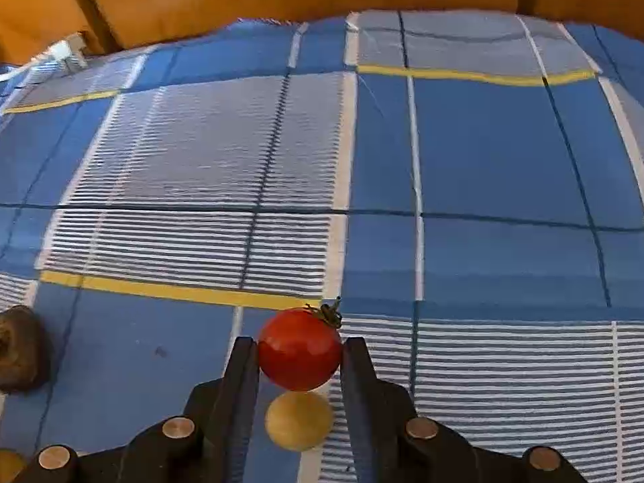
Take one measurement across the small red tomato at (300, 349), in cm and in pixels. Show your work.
True size ≈ 2.7 cm
Opposite edges: (297, 307), (304, 392)
Size in the image = sqrt((304 - 297)^2 + (392 - 307)^2) = 85 px
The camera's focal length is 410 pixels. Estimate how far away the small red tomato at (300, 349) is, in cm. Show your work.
Depth = focal length * true size / size in the image = 410 * 2.7 / 85 = 13.0 cm
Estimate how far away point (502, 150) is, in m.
0.20
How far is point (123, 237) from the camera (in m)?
0.21
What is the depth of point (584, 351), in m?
0.14
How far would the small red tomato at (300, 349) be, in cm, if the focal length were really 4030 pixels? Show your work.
Depth = focal length * true size / size in the image = 4030 * 2.7 / 85 = 128.0 cm
